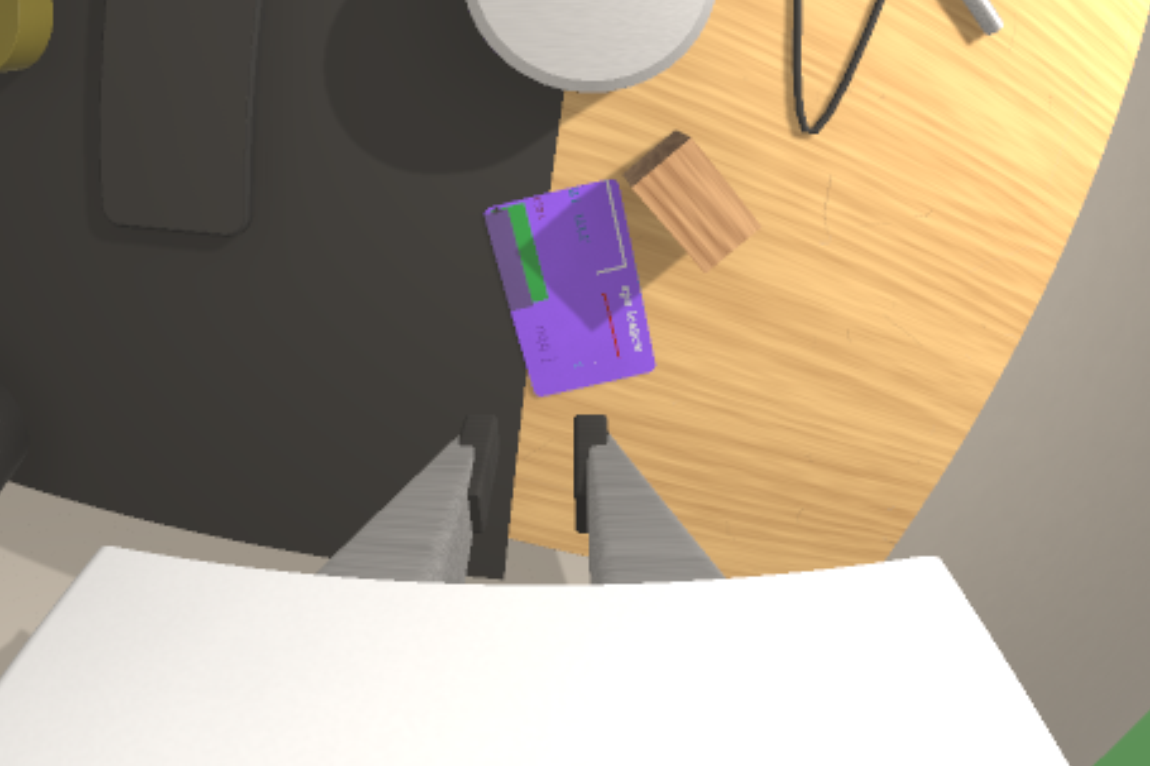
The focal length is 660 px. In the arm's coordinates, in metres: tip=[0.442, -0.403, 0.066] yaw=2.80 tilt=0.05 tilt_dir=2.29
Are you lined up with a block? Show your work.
Block: pixel (691, 200)
Where the gripper would land: (538, 251)
Offset right in the image ≈ 0.055 m
Offset up in the image ≈ 0.026 m
Image right, in the arm's axes = (cos(yaw), sin(yaw)) = (cos(2.80), sin(2.80)) = (-0.942, 0.335)
Image up, in the arm's axes = (-sin(yaw), cos(yaw)) = (-0.335, -0.942)
Move = offset right * image right + offset up * image up = 0.055 * (-0.942, 0.335) + 0.026 * (-0.335, -0.942) = (-0.061, -0.006) m
Goal = tip + move = (0.442, -0.403) + (-0.061, -0.006) = (0.381, -0.409) m
Length of the move = sqrt((-0.061)^2 + (-0.006)^2) = 0.061 m
Lined up (within 0.02 m)? 0.061 >= 0.02, so no
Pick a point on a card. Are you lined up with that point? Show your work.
Card: pixel (572, 286)
Where the gripper would land: (538, 251)
Offset right in the image ≈ 0.013 m
Offset up in the image ≈ -0.016 m
Image right, in the arm's axes = (cos(yaw), sin(yaw)) = (cos(2.80), sin(2.80)) = (-0.942, 0.335)
Image up, in the arm's axes = (-sin(yaw), cos(yaw)) = (-0.335, -0.942)
Move = offset right * image right + offset up * image up = 0.013 * (-0.942, 0.335) + (-0.016) * (-0.335, -0.942) = (-0.007, 0.019) m
Goal = tip + move = (0.442, -0.403) + (-0.007, 0.019) = (0.435, -0.384) m
Length of the move = sqrt((-0.007)^2 + 0.019^2) = 0.02025 m
Lined up (within 0.02 m)? 0.02025 >= 0.02, so no
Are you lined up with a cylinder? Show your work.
Cylinder: pixel (6, 24)
Where the gripper would land: (538, 251)
Offset right in the image ≈ -0.228 m
Offset up in the image ≈ 0.122 m
Image right, in the arm's axes = (cos(yaw), sin(yaw)) = (cos(2.80), sin(2.80)) = (-0.942, 0.335)
Image up, in the arm's axes = (-sin(yaw), cos(yaw)) = (-0.335, -0.942)
Move = offset right * image right + offset up * image up = -0.228 * (-0.942, 0.335) + 0.122 * (-0.335, -0.942) = (0.174, -0.191) m
Goal = tip + move = (0.442, -0.403) + (0.174, -0.191) = (0.616, -0.594) m
Length of the move = sqrt(0.174^2 + (-0.191)^2) = 0.258 m
Lined up (within 0.02 m)? 0.258 >= 0.02, so no
